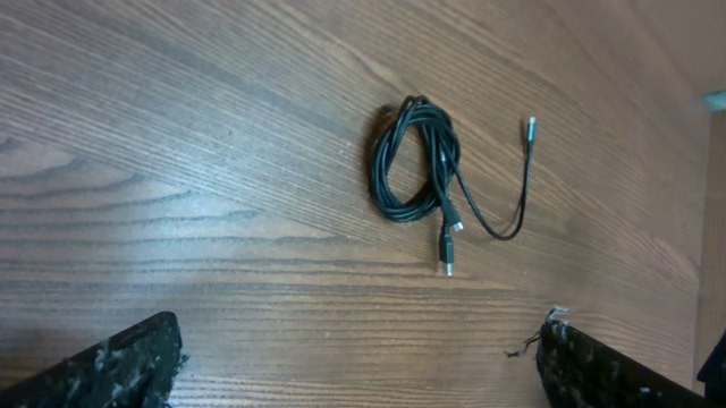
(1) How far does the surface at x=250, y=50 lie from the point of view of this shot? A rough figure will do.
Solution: 28 centimetres
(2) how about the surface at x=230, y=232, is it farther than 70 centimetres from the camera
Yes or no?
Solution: No
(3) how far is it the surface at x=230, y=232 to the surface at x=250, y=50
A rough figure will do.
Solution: 14 centimetres
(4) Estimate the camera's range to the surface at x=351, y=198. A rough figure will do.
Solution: 32 centimetres
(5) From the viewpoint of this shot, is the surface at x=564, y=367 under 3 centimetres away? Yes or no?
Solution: No
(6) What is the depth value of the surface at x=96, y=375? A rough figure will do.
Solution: 7 centimetres
